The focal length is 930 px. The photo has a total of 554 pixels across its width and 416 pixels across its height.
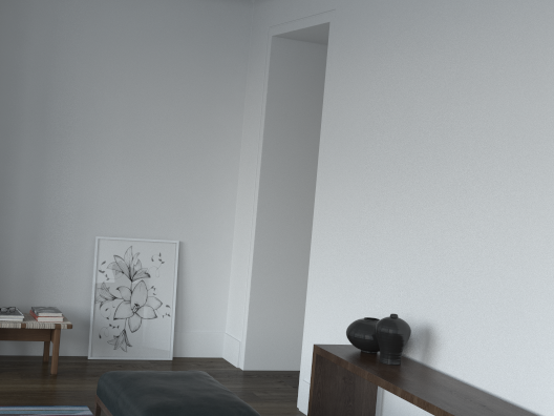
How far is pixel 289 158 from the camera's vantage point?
6.86 metres

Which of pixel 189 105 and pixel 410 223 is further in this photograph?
pixel 189 105

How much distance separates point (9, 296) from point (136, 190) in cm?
119

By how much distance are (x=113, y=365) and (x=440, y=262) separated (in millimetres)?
2914

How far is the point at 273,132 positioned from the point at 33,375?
2.40 m

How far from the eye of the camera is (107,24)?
21.8ft

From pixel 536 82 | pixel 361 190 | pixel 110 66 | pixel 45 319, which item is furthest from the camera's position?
pixel 110 66

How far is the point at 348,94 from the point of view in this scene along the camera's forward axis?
219 inches

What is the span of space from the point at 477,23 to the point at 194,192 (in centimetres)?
312

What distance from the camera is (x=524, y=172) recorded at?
13.3 feet

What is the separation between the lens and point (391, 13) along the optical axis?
5157mm

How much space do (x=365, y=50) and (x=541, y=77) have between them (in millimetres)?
1577

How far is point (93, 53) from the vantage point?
21.7ft

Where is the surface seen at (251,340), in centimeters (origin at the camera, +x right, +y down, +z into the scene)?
(-19, 97, 686)

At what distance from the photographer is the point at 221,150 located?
708 centimetres

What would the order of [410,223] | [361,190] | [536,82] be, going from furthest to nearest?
[361,190] → [410,223] → [536,82]

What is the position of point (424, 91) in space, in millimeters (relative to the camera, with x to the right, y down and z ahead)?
(750, -594, 4816)

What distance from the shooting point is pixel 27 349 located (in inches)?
260

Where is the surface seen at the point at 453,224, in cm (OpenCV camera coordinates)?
(84, 7, 452)

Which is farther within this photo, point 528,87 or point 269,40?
point 269,40

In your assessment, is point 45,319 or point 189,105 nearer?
point 45,319

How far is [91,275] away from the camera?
22.2 ft

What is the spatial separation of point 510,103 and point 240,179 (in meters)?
3.22
